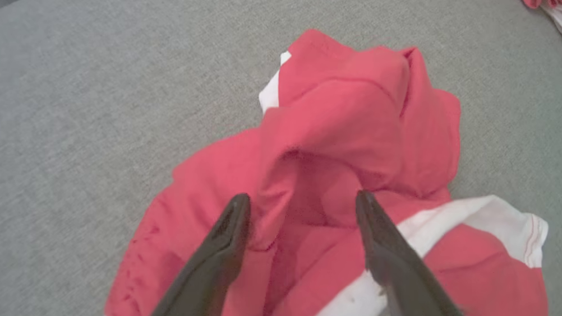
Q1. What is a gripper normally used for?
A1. It is normally used for grasping and moving objects.

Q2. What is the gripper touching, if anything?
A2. The gripper's fingers are over the red and white fabric, but it isn't clear whether they are touching it.

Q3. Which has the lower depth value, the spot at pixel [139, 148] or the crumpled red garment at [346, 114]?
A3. crumpled red garment at [346, 114]

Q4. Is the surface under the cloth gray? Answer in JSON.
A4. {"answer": "yes"}

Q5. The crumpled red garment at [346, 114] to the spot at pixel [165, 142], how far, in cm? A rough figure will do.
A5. 12

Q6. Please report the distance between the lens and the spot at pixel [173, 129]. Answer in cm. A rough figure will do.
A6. 17

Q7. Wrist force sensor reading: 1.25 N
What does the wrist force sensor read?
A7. The wrist force sensor reads 1.25 N.

